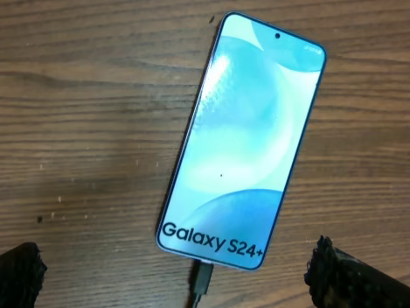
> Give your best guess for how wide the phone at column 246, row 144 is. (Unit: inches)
2.9 in or so.
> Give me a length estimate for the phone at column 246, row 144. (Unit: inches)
Probably 6.1 in.
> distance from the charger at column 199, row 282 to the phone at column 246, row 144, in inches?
Looks like 3.8 in.
